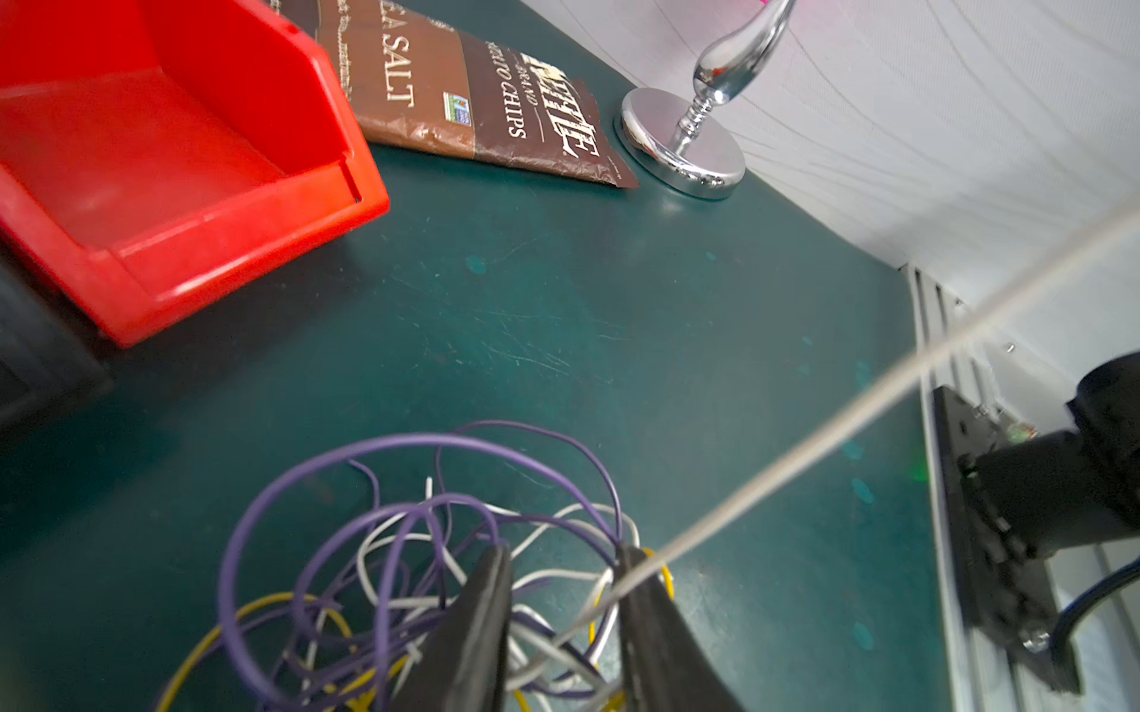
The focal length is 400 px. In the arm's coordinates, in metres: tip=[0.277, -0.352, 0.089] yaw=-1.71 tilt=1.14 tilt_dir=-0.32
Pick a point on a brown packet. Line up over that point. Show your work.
Brown packet: pixel (445, 92)
Going straight down, the gripper lands at: (491, 606)
Gap right in the image ≈ -0.069 m
Gap up in the image ≈ 0.286 m
Image right, in the arm's axes = (cos(yaw), sin(yaw)) = (cos(-1.71), sin(-1.71)) = (-0.139, -0.990)
Image up, in the arm's axes = (-sin(yaw), cos(yaw)) = (0.990, -0.139)
Move = gap right · image right + gap up · image up = -0.069 · (-0.139, -0.990) + 0.286 · (0.990, -0.139) = (0.293, 0.029) m
New position = tip + move = (0.277, -0.352) + (0.293, 0.029) = (0.570, -0.323) m
Length of the move = √(0.293² + 0.029²) = 0.294 m
Already lined up (within 0.02 m)? 0.294 ≥ 0.02, so no
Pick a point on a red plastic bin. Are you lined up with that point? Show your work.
Red plastic bin: pixel (187, 164)
Going straight down, the gripper lands at: (491, 606)
Gap right in the image ≈ -0.176 m
Gap up in the image ≈ 0.174 m
Image right, in the arm's axes = (cos(yaw), sin(yaw)) = (cos(-1.71), sin(-1.71)) = (-0.139, -0.990)
Image up, in the arm's axes = (-sin(yaw), cos(yaw)) = (0.990, -0.139)
Move = gap right · image right + gap up · image up = -0.176 · (-0.139, -0.990) + 0.174 · (0.990, -0.139) = (0.197, 0.150) m
New position = tip + move = (0.277, -0.352) + (0.197, 0.150) = (0.474, -0.202) m
Length of the move = √(0.197² + 0.150²) = 0.248 m
Lined up (within 0.02 m)? 0.248 ≥ 0.02, so no
